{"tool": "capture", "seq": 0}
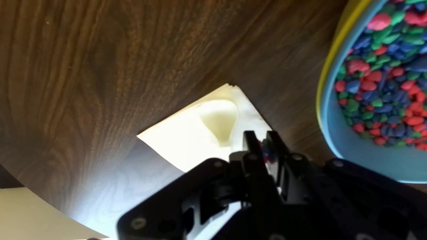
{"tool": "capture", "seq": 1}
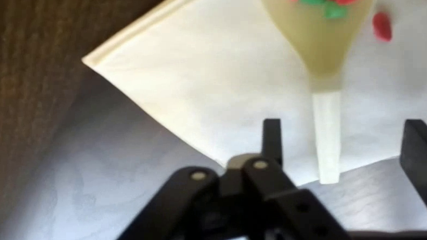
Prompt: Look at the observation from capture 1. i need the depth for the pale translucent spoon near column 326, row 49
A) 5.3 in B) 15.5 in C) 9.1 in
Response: A

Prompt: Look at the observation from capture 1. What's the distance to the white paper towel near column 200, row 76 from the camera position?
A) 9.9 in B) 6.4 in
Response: B

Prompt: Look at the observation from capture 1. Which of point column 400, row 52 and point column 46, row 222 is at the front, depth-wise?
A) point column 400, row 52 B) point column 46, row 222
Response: A

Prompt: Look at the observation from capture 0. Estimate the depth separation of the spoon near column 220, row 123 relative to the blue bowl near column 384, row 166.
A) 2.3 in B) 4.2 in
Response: A

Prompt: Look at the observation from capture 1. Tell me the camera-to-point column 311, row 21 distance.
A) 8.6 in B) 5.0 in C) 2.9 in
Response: B

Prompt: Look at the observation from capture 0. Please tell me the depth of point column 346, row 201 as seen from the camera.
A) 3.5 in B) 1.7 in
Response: A

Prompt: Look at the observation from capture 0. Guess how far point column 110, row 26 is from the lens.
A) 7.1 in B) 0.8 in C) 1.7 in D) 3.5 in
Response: A

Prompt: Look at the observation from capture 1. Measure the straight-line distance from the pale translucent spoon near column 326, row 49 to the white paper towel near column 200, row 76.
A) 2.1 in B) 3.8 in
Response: A

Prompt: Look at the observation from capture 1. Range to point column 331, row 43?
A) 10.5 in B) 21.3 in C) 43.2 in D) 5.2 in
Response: D

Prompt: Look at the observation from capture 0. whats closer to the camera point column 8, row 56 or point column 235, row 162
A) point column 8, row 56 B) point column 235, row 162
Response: B

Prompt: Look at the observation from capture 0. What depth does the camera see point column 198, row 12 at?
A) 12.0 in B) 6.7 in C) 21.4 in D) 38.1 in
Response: B

